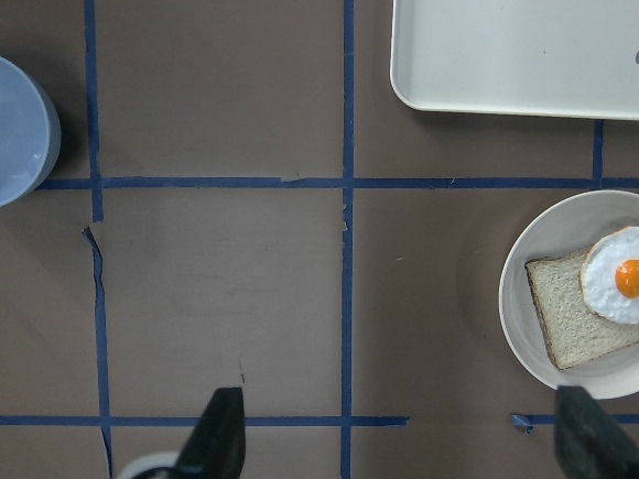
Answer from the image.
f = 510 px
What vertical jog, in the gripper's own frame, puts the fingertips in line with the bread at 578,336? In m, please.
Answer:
down by 0.09
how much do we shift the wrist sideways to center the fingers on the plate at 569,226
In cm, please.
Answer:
right by 19
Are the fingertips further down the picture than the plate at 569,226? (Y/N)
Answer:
Y
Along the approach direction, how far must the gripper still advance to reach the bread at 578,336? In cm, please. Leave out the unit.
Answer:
32
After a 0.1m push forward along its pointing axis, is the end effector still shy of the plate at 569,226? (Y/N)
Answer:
Y
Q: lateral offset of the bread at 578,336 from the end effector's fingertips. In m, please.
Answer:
right by 0.20
